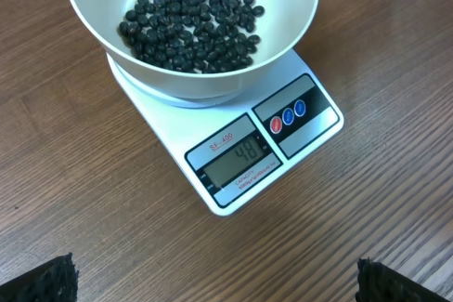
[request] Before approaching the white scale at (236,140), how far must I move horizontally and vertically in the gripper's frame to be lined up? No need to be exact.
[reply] The sideways and vertical offset from the gripper's axis to the white scale at (236,140) is 11 mm right and 20 mm down.
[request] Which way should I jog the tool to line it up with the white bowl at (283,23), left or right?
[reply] The white bowl is positioned to the gripper's right.
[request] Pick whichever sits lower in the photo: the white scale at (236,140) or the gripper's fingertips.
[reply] In the photo, the gripper's fingertips appear lower than the white scale at (236,140).
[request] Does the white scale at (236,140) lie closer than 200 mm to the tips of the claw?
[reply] Yes.
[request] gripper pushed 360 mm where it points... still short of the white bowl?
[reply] No.
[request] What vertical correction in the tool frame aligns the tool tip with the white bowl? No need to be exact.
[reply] For the arm to point straight at the white bowl, its up/down shift in the gripper's own frame is 70 mm up.
